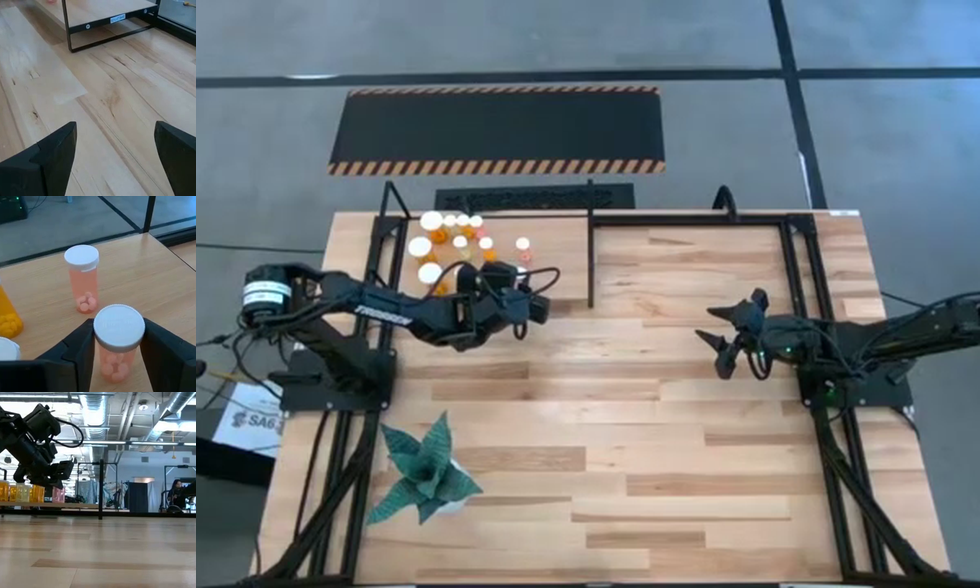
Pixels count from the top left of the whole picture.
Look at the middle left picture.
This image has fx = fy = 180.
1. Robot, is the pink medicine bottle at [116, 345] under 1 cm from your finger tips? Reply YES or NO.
NO
